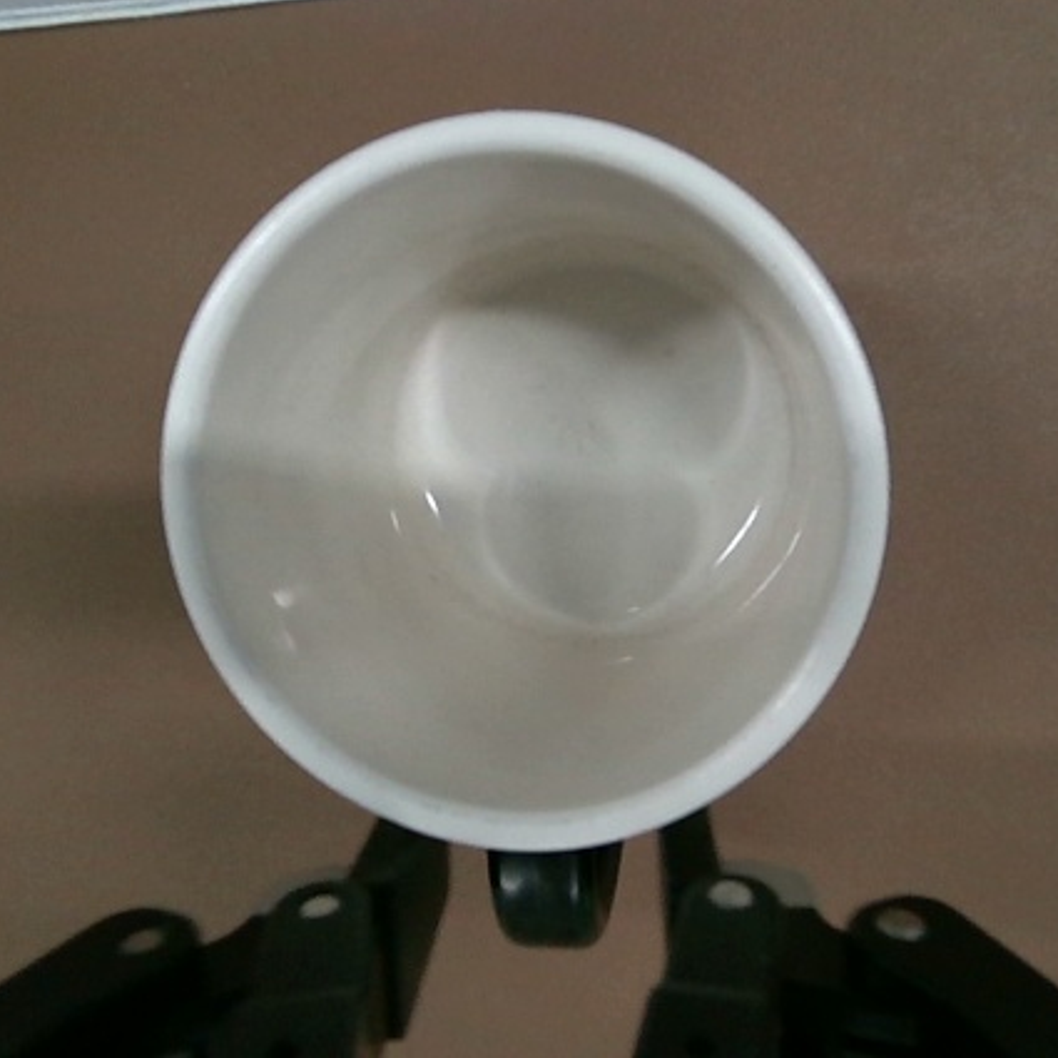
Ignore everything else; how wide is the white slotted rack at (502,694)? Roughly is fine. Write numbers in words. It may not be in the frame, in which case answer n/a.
n/a
Where in the image can you see the black handle? It may not be in the frame, in which case answer n/a.
(561,889)
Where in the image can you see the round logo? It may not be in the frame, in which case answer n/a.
n/a
